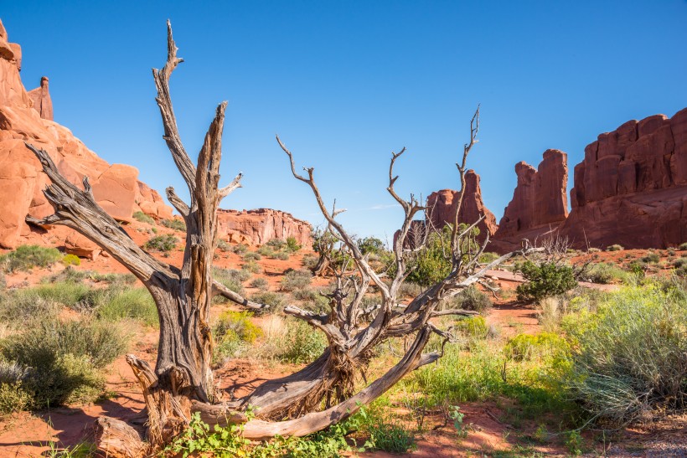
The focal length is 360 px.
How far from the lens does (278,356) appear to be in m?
6.96

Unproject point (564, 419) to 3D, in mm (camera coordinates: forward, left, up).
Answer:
(4215, -2555, -2201)

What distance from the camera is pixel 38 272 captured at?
613 inches

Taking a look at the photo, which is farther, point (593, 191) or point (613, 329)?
point (593, 191)

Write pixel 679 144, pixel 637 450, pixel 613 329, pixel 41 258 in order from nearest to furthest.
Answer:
pixel 637 450, pixel 613 329, pixel 41 258, pixel 679 144

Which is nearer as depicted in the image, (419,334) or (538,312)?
(419,334)

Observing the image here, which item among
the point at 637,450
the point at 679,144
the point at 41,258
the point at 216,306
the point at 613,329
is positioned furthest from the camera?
the point at 679,144

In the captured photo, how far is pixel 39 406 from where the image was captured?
14.2 feet

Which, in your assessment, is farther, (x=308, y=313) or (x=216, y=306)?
(x=216, y=306)

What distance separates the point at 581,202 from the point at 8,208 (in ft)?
204

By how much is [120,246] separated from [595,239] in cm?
5554

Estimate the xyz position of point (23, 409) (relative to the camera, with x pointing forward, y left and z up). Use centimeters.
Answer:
(422, 371, -209)

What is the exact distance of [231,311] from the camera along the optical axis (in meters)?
9.45

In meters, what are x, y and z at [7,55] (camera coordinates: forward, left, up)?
(30.66, 28.24, 14.60)

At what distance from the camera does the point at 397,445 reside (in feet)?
11.4

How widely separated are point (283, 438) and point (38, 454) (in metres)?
2.28

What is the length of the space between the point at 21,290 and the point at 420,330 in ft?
40.4

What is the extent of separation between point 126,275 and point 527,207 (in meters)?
61.2

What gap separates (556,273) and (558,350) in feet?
27.6

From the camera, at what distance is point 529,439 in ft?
12.4

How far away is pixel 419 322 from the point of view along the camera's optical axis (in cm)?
410

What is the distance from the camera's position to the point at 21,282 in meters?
13.1

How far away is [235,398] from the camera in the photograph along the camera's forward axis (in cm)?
466
